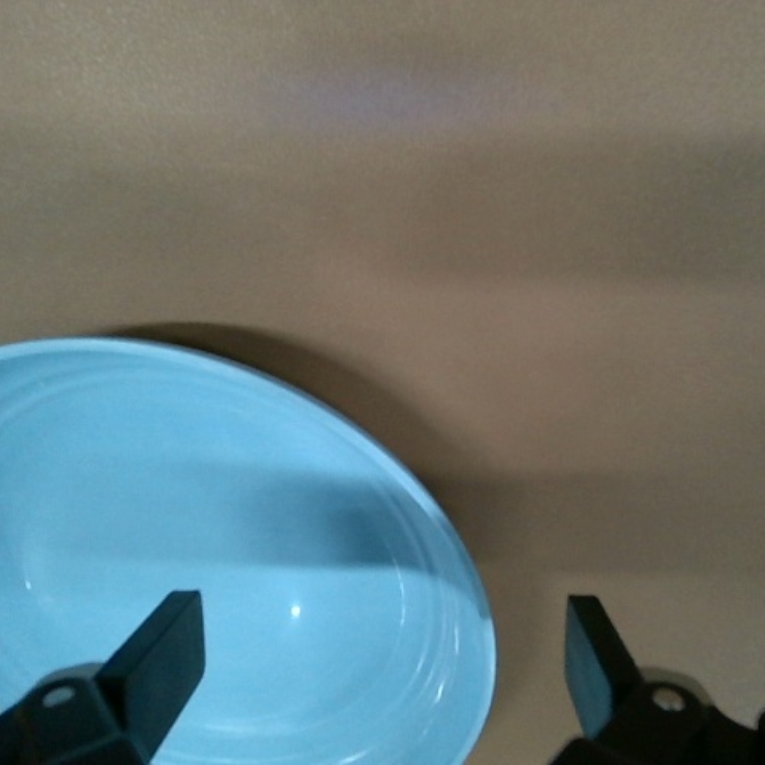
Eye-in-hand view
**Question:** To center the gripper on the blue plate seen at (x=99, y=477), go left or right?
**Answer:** left

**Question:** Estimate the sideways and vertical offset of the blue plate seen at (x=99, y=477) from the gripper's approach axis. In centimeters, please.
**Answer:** left 8.9 cm, then up 2.9 cm

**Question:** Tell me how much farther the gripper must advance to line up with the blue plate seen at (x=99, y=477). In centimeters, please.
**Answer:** 2.5 cm

